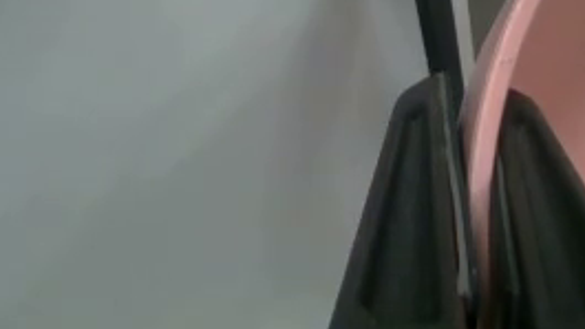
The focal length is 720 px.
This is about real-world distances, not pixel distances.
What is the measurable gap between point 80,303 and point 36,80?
50mm

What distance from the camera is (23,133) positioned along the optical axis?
0.12 m

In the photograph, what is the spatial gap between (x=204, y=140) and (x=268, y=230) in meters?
0.04

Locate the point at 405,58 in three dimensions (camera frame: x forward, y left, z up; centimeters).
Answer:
(19.1, -3.1, 2.8)

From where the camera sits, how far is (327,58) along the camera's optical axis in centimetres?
16.9

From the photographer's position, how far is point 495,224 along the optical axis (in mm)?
85

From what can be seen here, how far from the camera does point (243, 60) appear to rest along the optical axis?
151mm

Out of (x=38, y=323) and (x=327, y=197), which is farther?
(x=327, y=197)

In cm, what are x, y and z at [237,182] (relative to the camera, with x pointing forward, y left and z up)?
(16.7, 1.1, -0.4)

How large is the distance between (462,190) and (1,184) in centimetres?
7.8

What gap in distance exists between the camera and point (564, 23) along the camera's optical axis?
120 millimetres

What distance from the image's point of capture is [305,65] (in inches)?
6.50

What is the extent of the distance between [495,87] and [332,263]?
5.01 inches

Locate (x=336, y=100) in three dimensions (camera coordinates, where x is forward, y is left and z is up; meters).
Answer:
(0.180, -0.012, 0.016)

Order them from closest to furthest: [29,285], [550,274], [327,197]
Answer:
[550,274] → [29,285] → [327,197]

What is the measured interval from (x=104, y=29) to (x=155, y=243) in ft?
0.16

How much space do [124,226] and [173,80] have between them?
31 mm

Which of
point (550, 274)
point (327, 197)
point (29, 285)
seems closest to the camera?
point (550, 274)

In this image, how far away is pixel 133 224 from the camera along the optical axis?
151 millimetres

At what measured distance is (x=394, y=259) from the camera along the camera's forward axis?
0.08m

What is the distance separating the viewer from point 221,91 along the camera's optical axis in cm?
15.1

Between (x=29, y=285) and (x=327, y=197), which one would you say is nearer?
(x=29, y=285)
